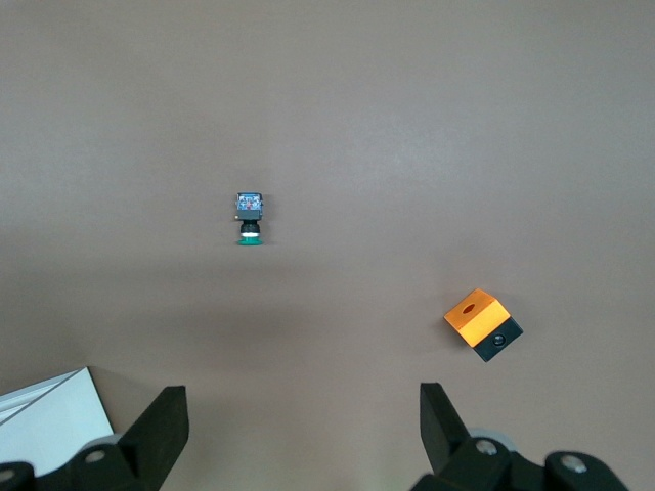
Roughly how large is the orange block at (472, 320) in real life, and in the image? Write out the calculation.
True size ~ 7.1 cm
Opposite edges: (459, 332), (497, 299)
Size in pixels = sqrt((497 - 459)**2 + (332 - 299)**2) = 50 px
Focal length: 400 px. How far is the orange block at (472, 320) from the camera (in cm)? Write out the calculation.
Depth = focal length * true size / size in pixels = 400 * 7.1 / 50 = 56.8 cm
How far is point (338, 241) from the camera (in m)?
0.63
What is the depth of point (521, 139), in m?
0.61
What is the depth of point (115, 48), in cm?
59.1
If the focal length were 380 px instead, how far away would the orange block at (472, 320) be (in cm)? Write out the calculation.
Depth = focal length * true size / size in pixels = 380 * 7.1 / 50 = 54.0 cm
